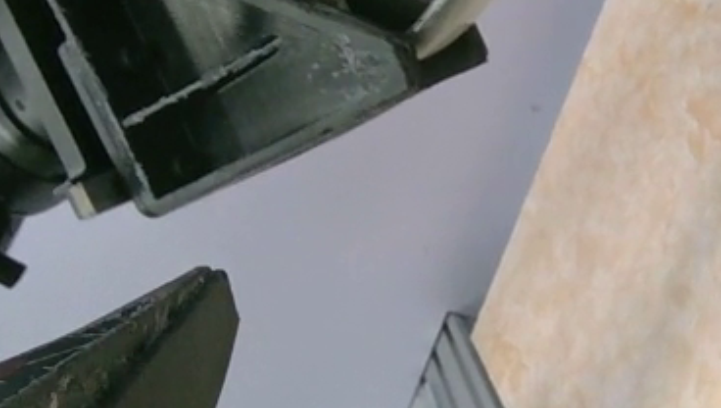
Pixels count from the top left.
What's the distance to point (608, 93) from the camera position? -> 61.3 centimeters
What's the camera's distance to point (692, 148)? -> 48.7 centimeters
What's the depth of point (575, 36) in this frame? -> 72.7 centimeters
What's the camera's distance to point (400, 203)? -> 76.9 centimeters
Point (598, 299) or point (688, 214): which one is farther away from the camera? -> point (598, 299)
